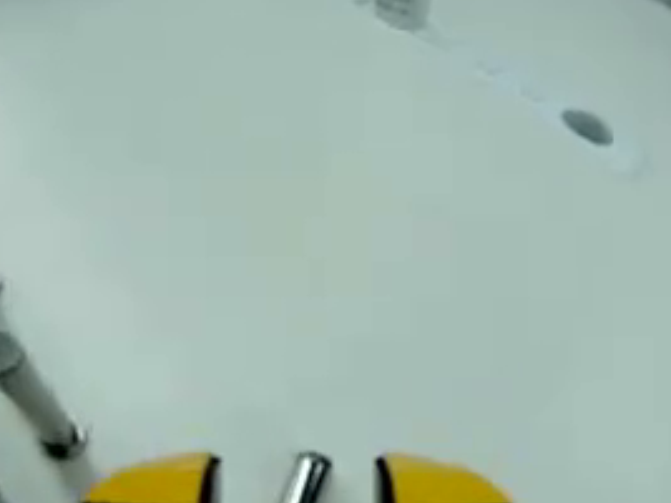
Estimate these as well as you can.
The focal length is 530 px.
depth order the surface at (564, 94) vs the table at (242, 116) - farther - The surface at (564, 94)
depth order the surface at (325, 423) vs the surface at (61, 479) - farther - The surface at (325, 423)
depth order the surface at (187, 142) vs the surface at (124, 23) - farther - The surface at (124, 23)
